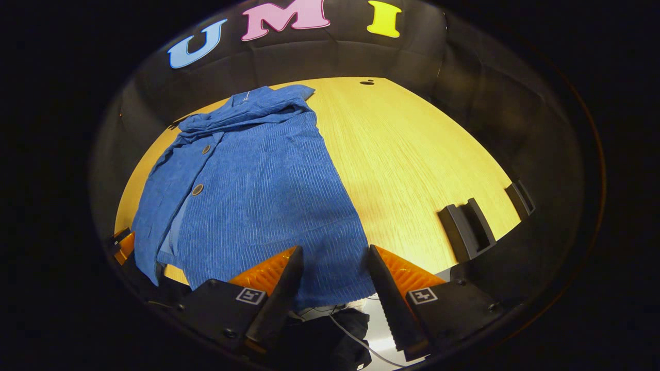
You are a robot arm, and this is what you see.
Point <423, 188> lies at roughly 19.3 cm from the camera.
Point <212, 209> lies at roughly 16.4 cm from the camera.
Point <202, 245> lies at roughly 13.4 cm from the camera.
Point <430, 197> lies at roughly 18.5 cm from the camera.
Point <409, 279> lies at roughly 8.4 cm from the camera.
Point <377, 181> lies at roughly 20.1 cm from the camera.
